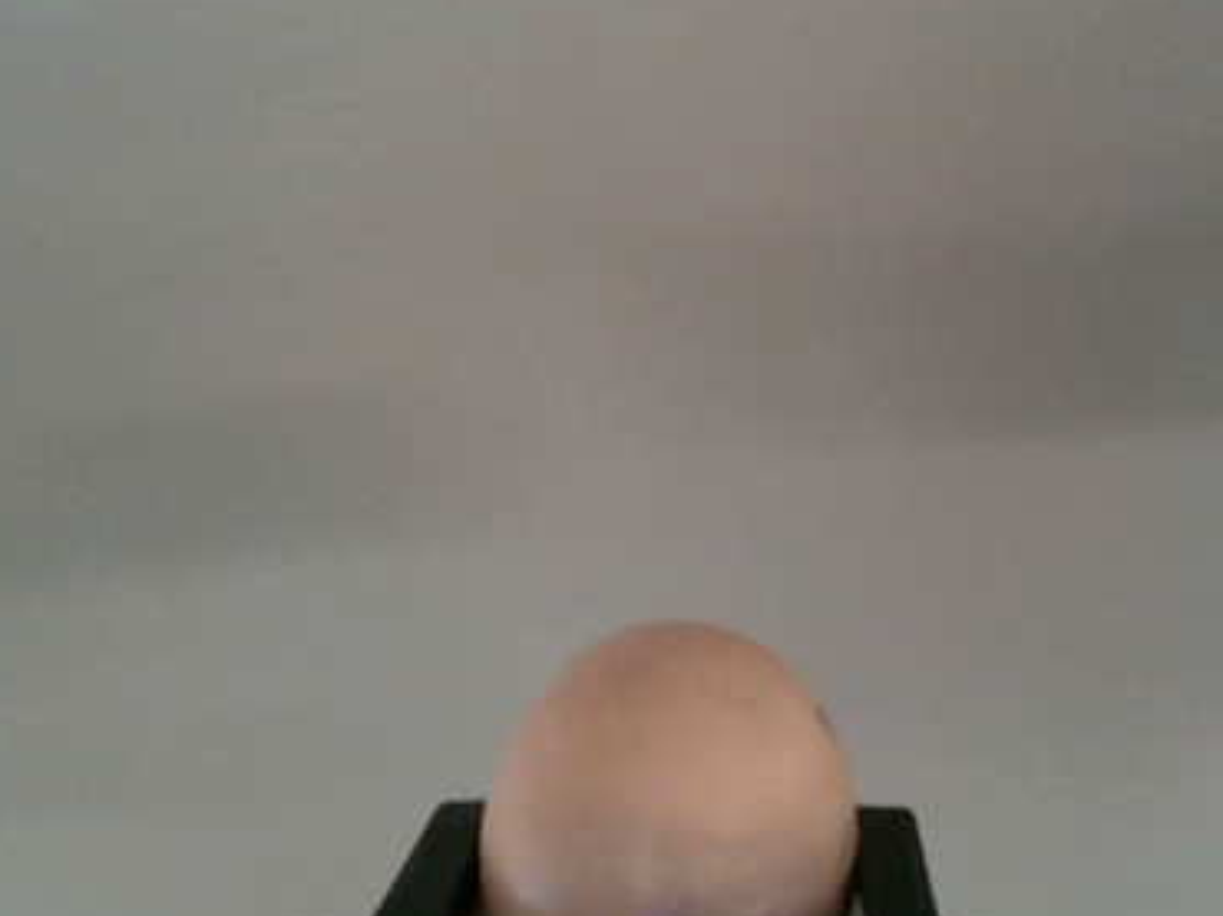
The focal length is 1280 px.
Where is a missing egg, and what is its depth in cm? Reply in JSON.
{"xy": [672, 844], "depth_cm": 13.3}
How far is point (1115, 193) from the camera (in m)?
0.278
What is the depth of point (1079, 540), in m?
0.328
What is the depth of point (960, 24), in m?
0.259
